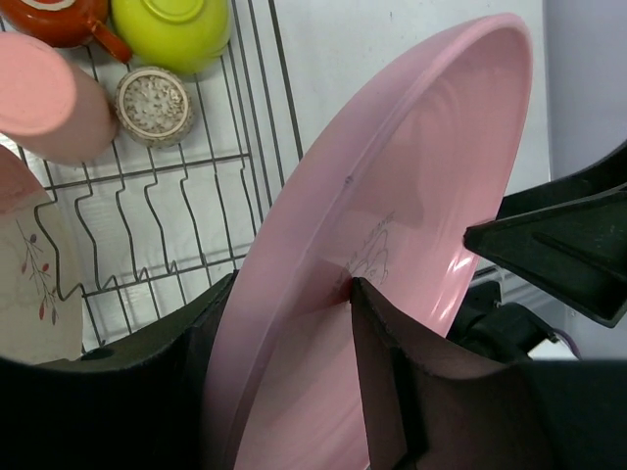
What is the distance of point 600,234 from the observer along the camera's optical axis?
0.188 meters

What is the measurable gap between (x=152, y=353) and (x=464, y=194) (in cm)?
17.6

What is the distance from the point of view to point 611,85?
55.3 cm

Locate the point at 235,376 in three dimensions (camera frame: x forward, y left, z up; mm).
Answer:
(78, 16, -28)

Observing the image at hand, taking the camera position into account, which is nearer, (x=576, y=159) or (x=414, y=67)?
(x=414, y=67)

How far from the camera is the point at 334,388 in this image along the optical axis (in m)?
0.175

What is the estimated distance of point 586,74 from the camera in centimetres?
57.8

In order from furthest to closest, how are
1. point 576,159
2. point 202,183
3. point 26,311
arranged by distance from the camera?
point 576,159 → point 202,183 → point 26,311

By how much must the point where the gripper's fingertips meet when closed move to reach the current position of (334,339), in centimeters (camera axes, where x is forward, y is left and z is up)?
(1.0, -1.5, -2.4)

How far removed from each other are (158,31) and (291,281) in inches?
13.25

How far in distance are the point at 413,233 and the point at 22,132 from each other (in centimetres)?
24.4

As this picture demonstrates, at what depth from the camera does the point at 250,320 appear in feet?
0.258

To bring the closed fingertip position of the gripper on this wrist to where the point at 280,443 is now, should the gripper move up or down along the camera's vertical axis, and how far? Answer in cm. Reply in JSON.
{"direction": "down", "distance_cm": 6.2}

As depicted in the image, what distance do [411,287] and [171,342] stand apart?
0.517 ft

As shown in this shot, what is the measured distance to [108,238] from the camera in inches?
15.65

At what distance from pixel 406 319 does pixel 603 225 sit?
15.1 centimetres

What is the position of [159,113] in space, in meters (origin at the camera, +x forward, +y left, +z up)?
(0.345, 0.138, 0.113)

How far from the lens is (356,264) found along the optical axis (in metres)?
0.147

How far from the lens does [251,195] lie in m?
0.447

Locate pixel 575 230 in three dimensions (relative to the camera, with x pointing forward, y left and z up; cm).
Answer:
(19.3, -13.4, 0.4)

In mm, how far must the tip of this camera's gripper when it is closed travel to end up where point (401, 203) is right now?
55

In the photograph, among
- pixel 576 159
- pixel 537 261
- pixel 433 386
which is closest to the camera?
pixel 433 386

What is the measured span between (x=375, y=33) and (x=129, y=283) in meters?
0.417

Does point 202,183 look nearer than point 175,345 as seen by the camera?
No

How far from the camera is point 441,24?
1.672 feet

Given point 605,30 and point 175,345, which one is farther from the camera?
point 605,30

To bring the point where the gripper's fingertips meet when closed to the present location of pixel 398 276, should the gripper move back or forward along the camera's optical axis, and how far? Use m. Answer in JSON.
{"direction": "forward", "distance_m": 0.046}
